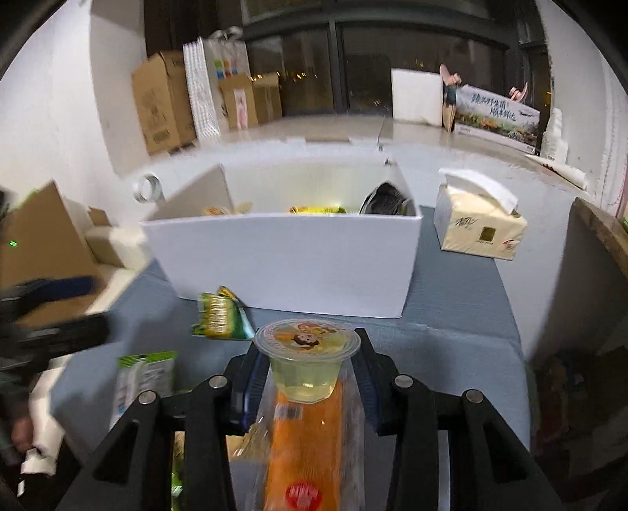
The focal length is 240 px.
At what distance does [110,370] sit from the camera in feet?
0.65

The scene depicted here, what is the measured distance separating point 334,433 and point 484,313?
21.7 cm

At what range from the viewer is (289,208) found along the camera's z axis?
412 millimetres

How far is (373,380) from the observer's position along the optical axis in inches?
2.92

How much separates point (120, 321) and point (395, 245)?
368 mm

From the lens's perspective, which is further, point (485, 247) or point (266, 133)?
point (266, 133)

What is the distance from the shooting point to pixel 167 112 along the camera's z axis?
2.108 ft

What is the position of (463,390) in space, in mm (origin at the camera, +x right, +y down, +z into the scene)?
(140, 120, 168)

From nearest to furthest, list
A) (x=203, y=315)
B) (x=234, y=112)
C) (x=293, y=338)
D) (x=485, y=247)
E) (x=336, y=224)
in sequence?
(x=293, y=338) < (x=336, y=224) < (x=203, y=315) < (x=485, y=247) < (x=234, y=112)

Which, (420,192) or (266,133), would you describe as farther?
(266,133)

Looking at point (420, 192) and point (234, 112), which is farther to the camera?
point (234, 112)

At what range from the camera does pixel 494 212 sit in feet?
0.89

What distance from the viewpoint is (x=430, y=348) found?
0.691 feet

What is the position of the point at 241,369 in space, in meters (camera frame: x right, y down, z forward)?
(-0.026, 0.041, 0.079)

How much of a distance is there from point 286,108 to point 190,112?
0.41 m

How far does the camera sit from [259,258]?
0.741 ft

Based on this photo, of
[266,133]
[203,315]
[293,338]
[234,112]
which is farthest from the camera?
[234,112]

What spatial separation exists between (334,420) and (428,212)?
39.2 centimetres

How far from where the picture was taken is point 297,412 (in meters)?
0.16

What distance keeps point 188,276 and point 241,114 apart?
714 mm

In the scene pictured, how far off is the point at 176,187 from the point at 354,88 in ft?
2.44

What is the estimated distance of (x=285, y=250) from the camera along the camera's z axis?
21.4 centimetres

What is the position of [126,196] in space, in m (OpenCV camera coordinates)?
(-0.705, -0.240, 0.704)
